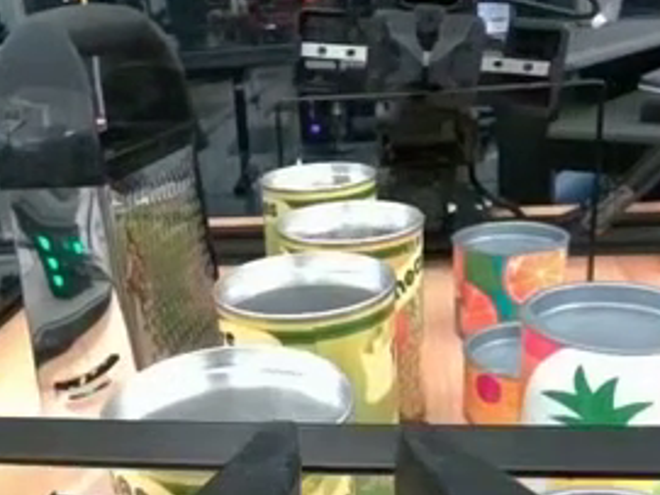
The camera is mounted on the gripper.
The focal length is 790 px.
The can rows seen at (325,330) is how far from the camera? (Unit: cm)
=> Roughly 26.8 centimeters.
Given the spot at (52,327) and the spot at (383,37), return the one closer to the camera.
=> The spot at (52,327), I think.
If I'm looking through this camera, how far away is the spot at (91,18)? (Unit: cm)
=> Somewhere near 36.6 centimeters.
i need the depth for the spot at (164,269)
(Unit: cm)
=> Roughly 39.2 centimeters from the viewpoint.
depth from camera for the spot at (437,288)
(Unit: cm)
=> Roughly 68.3 centimeters from the viewpoint.
Is the spot at (13,206) out past 17 centimeters from the camera? Answer yes or no.
=> Yes.
Give the depth of the spot at (400,227) relative to the camera. (Unit: cm)
=> Somewhere near 35.0 centimeters.
